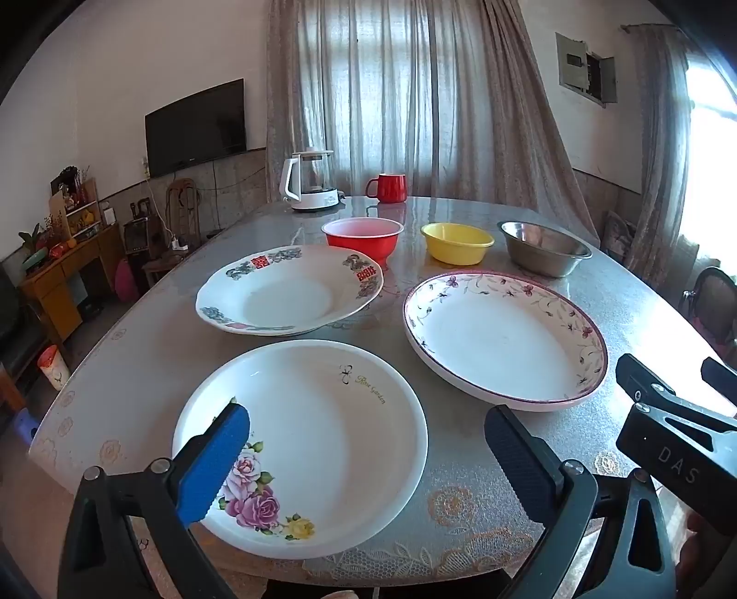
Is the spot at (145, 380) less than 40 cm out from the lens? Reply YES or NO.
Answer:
YES.
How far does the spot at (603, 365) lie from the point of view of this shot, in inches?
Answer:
7.0 in.
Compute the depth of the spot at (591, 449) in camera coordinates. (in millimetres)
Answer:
143 mm.
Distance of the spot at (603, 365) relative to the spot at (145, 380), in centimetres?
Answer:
42.0 cm.
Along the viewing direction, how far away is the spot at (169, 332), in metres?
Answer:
0.270 m.
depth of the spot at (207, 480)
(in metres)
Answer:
0.067 m.
